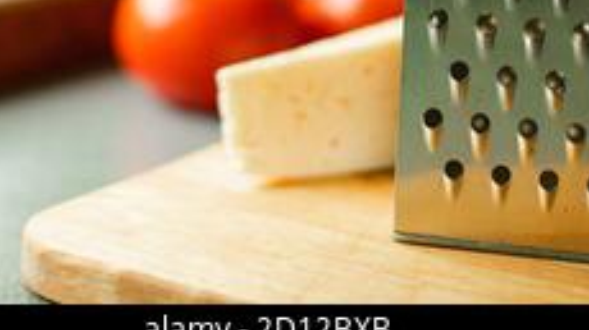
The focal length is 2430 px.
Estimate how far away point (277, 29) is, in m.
0.93
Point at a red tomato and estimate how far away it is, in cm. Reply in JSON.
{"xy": [203, 21], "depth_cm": 91.9}
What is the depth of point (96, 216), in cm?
77.7
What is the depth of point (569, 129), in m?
0.76
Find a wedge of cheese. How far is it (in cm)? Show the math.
Pixel: (316, 106)
Opposite edges: (224, 139), (400, 72)
Apparent size = sqrt((400 - 224)**2 + (139 - 72)**2) = 188 px
Physical size ~ 6.4 cm
Depth = focal length * physical size / apparent size = 2430 * 6.4 / 188 = 82.7 cm
